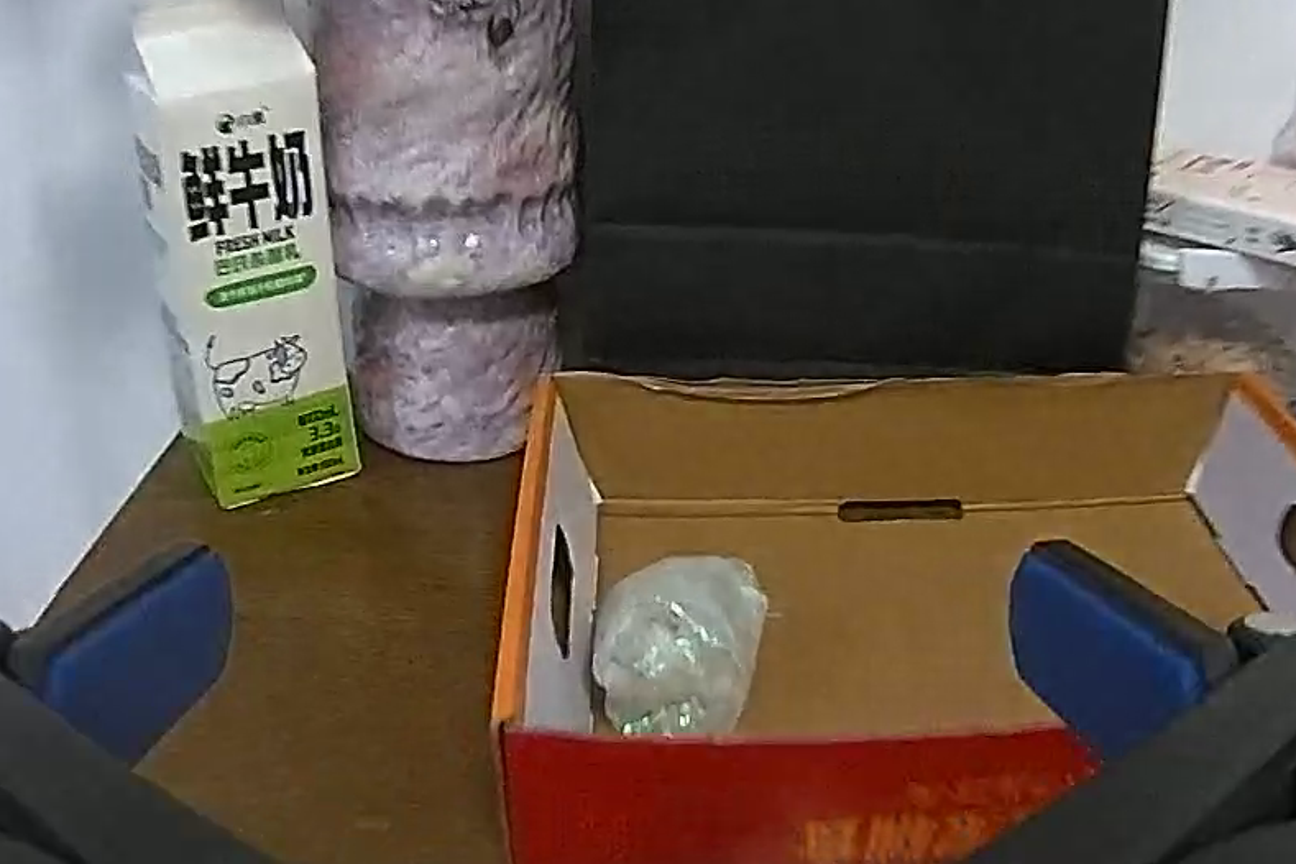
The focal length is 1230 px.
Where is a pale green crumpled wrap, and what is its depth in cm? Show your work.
Location: (682, 644)
Opposite edges: (593, 646), (761, 646)
Size in pixels = 761 - 593 = 168 px
Actual size: about 5.7 cm
Distance = focal length * actual size / size in pixels = 1230 * 5.7 / 168 = 41.7 cm
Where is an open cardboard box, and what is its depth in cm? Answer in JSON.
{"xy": [958, 800], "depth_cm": 32.8}
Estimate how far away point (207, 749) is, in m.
0.40
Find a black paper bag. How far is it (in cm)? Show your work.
Location: (876, 78)
Opposite edges: (581, 62), (1159, 105)
Size in pixels = sqrt((1159 - 581)^2 + (105 - 62)^2) = 580 px
Actual size: about 25.4 cm
Distance = focal length * actual size / size in pixels = 1230 * 25.4 / 580 = 53.9 cm
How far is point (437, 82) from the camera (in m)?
0.52
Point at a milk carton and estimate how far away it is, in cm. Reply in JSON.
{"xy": [247, 250], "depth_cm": 51.9}
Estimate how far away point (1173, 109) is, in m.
0.62
